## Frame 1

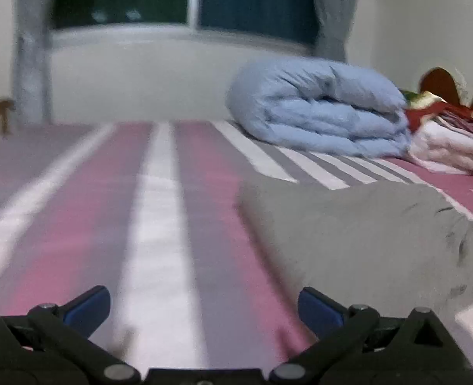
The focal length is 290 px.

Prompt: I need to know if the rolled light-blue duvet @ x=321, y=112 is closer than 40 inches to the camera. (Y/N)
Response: Y

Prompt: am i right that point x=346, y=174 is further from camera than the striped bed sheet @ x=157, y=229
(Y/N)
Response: Y

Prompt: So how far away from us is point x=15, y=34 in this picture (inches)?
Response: 41.5

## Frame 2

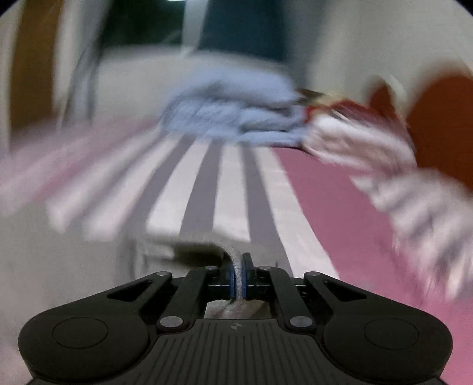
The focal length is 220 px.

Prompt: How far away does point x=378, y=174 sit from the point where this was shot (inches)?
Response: 28.3

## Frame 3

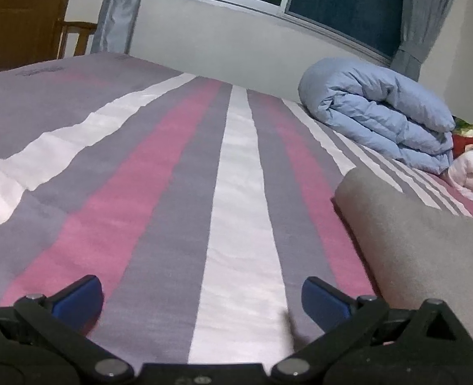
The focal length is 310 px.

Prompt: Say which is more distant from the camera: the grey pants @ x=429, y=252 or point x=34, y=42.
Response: point x=34, y=42

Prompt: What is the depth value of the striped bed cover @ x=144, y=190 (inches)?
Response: 9.9

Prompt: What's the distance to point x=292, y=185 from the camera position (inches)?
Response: 14.5

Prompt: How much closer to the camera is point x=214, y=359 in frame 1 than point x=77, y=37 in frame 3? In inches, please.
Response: 51.7

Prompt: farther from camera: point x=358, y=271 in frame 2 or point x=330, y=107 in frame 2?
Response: point x=330, y=107 in frame 2

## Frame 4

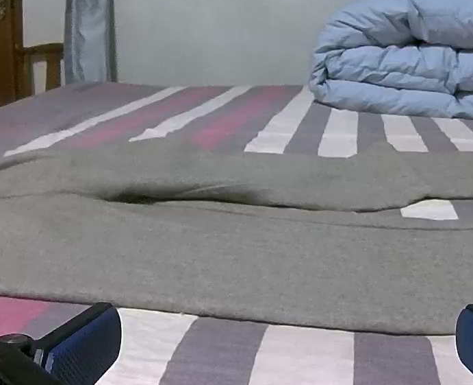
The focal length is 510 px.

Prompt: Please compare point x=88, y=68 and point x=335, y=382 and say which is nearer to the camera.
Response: point x=335, y=382

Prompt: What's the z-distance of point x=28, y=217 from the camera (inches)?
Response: 19.2

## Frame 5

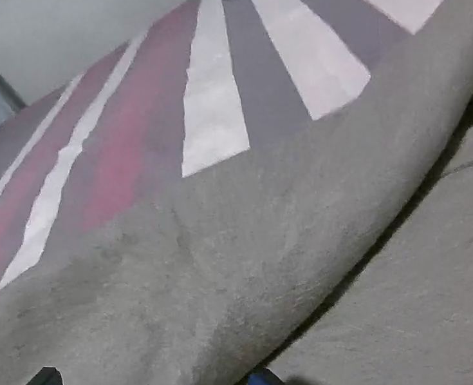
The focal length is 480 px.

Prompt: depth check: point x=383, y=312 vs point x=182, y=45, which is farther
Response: point x=182, y=45

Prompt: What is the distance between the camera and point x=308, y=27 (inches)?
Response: 17.7

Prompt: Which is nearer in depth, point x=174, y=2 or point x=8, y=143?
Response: point x=8, y=143

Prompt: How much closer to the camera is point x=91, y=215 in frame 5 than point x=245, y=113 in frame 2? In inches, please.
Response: 14.3

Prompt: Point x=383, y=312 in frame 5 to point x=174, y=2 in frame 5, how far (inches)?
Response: 63.0

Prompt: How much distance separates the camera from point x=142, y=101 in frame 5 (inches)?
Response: 21.7

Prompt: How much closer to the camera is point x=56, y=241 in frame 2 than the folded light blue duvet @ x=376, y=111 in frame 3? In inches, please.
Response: 24.1

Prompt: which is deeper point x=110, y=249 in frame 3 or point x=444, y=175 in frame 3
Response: point x=444, y=175 in frame 3

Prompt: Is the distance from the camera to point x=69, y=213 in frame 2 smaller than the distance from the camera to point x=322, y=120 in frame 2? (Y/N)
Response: Y

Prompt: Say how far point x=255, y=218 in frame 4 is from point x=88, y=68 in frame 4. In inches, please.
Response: 65.2

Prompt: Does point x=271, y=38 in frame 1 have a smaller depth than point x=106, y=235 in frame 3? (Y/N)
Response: N

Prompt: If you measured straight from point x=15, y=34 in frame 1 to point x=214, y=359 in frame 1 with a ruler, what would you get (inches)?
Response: 70.0

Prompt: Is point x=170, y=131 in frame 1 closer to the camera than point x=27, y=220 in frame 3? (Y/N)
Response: N

